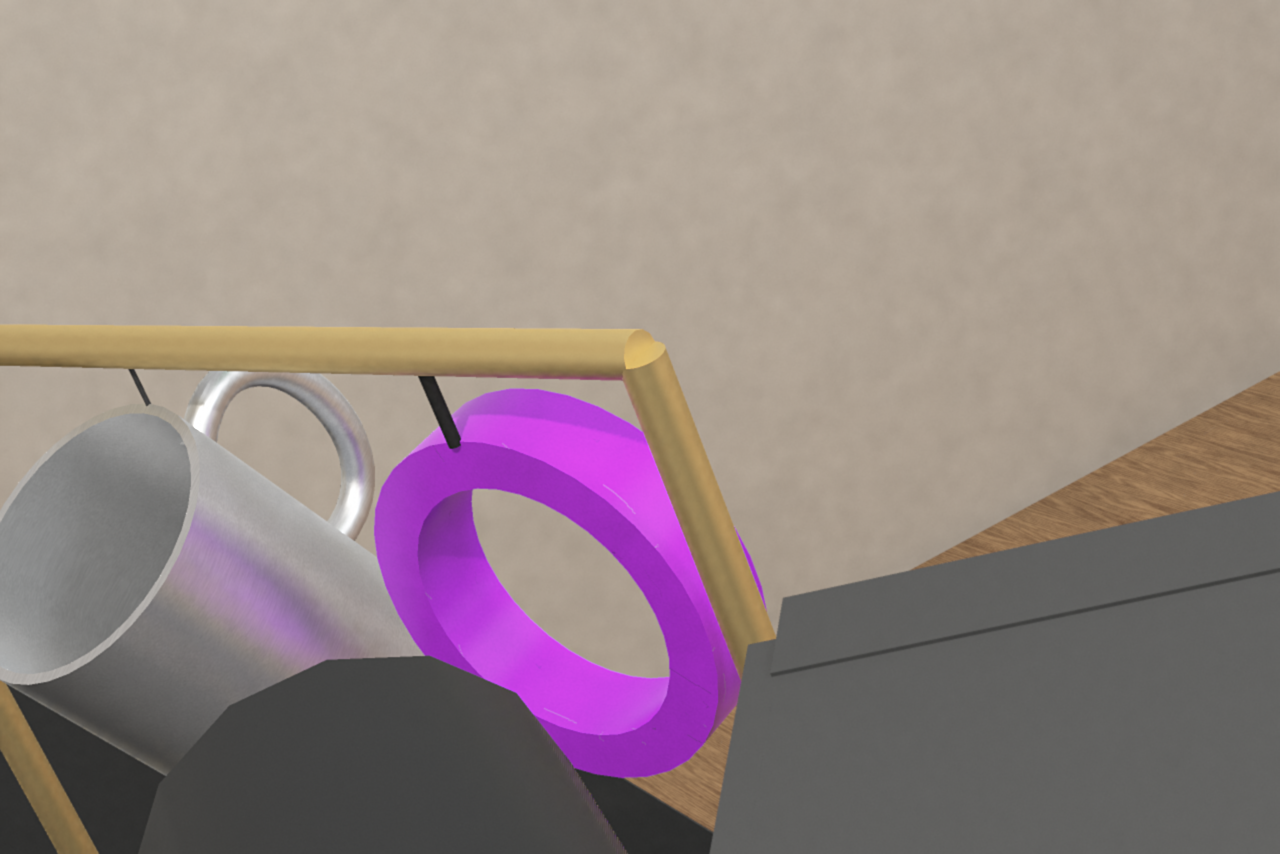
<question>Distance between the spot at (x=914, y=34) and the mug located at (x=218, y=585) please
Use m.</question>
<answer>approximately 2.24 m</answer>
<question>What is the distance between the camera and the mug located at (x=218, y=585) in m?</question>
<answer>approximately 0.67 m</answer>
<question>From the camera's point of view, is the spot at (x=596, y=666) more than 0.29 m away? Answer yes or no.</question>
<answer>yes</answer>
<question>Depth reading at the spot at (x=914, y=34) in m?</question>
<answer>approximately 2.82 m</answer>
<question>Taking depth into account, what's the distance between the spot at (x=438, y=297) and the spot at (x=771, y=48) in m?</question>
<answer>approximately 0.44 m</answer>
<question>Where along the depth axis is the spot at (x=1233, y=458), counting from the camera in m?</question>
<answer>approximately 3.01 m</answer>
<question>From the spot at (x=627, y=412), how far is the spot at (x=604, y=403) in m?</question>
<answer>approximately 0.03 m</answer>
